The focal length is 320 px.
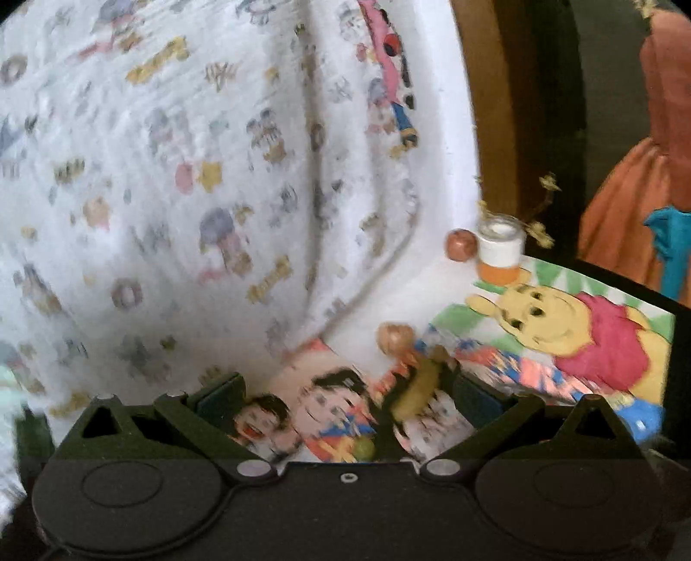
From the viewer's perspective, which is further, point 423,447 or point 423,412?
point 423,412

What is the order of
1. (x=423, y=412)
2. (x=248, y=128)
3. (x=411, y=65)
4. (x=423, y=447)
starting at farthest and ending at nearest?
(x=411, y=65), (x=423, y=412), (x=423, y=447), (x=248, y=128)

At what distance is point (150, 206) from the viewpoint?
0.259m

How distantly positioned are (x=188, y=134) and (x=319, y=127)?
6.67 inches

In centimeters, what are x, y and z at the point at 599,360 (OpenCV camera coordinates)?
(34.9, 8.7, 34.4)

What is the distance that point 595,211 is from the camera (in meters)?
0.547

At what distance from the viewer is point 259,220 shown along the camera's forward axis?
34.1 centimetres

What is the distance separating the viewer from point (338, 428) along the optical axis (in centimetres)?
37.4

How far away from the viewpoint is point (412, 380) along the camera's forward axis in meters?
0.409

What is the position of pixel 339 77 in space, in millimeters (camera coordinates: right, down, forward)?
(-12, -283, 346)

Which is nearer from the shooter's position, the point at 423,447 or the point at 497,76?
the point at 423,447

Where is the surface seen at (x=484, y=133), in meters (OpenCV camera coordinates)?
(0.234, -0.284, 0.470)

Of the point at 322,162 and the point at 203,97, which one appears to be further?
the point at 322,162

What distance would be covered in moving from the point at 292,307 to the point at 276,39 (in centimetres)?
33.2

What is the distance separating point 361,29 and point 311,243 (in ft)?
1.025

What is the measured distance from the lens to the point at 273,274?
37.9 cm

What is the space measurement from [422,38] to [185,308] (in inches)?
22.07

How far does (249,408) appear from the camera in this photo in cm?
41.8

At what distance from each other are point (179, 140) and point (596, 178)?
2.437 ft

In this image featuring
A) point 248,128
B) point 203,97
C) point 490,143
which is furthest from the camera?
point 490,143

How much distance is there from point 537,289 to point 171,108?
1.875ft

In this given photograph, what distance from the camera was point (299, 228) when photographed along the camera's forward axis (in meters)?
0.377

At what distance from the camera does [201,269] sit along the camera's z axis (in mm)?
317
